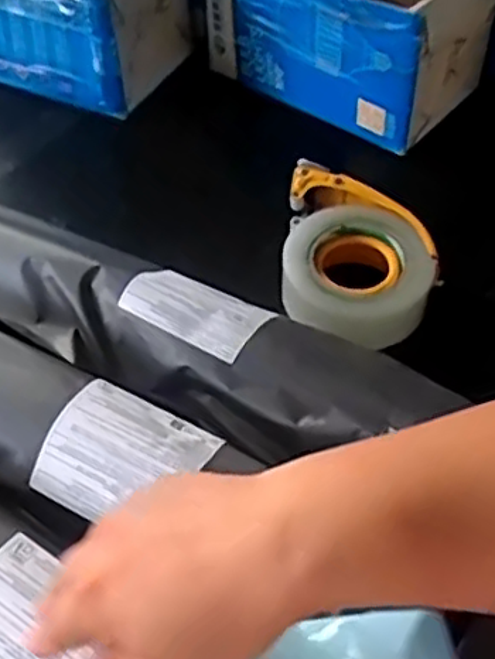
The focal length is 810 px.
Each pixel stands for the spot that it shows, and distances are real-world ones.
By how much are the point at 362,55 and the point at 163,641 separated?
64.0 cm

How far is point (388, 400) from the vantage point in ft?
1.749

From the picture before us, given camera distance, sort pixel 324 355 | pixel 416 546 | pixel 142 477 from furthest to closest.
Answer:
pixel 324 355 → pixel 142 477 → pixel 416 546

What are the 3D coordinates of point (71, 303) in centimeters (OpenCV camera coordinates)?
(-13.4, -2.0, 61.0)

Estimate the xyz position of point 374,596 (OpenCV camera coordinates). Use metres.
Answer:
(0.050, 0.105, 0.327)

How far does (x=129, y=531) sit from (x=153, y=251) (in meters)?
0.796

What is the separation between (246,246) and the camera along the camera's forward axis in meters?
1.099

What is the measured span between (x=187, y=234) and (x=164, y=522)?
2.600 feet

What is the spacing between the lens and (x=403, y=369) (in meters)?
0.576

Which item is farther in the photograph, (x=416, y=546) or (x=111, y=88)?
(x=111, y=88)

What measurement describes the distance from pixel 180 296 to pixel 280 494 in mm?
284

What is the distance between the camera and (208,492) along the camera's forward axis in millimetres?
345

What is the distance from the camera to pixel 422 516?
0.314 metres

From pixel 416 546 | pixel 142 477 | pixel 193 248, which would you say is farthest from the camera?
pixel 193 248

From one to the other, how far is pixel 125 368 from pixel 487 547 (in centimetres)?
33.6

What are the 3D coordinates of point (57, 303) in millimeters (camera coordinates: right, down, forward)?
(-146, -20, 613)

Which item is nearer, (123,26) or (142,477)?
(142,477)

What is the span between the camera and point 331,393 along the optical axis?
0.532 m

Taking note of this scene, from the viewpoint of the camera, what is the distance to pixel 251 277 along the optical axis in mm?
1116

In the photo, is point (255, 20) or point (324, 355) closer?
point (324, 355)

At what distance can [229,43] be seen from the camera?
91.2cm

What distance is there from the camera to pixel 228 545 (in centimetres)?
32.0

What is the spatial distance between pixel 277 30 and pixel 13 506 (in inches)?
22.59
